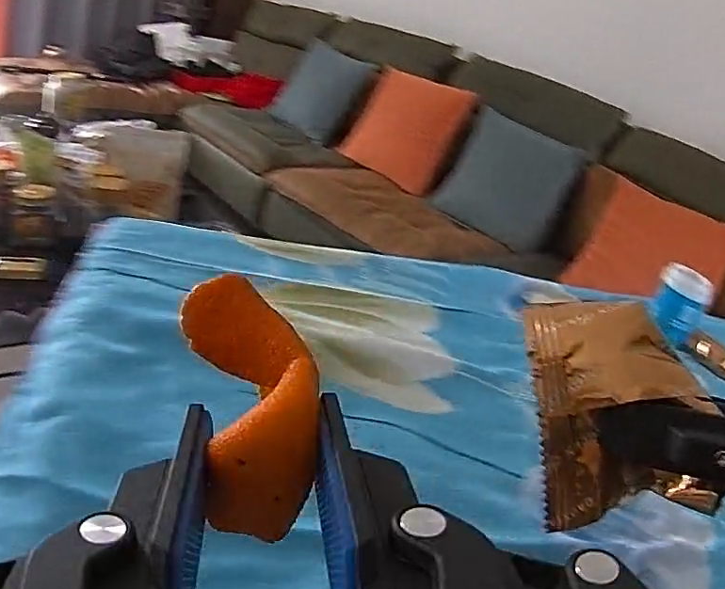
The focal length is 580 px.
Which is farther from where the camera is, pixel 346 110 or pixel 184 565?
pixel 346 110

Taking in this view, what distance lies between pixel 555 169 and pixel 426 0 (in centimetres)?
125.6

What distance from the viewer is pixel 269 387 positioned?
0.13 meters

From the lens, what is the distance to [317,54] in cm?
235.9

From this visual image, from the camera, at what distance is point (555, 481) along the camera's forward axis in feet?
0.52

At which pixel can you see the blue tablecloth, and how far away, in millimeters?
(442,414), 355 millimeters

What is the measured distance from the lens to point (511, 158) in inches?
68.68

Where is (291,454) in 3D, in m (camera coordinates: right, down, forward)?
(-0.013, 0.031, 0.109)

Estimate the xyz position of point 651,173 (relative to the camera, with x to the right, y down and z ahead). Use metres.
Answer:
(0.904, -0.353, 1.605)

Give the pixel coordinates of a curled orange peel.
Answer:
(258, 414)

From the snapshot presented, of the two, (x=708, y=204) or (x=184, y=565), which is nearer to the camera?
(x=184, y=565)

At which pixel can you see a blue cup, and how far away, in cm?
(684, 301), 53.8 cm

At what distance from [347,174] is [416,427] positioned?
1.67 metres

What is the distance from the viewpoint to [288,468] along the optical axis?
0.11 meters

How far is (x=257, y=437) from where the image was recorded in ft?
0.35

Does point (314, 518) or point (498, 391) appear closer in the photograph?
point (314, 518)

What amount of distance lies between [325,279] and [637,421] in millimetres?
336

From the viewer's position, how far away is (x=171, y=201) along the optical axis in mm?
1151

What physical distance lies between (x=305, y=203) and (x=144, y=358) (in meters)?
1.45

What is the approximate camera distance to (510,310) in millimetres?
517
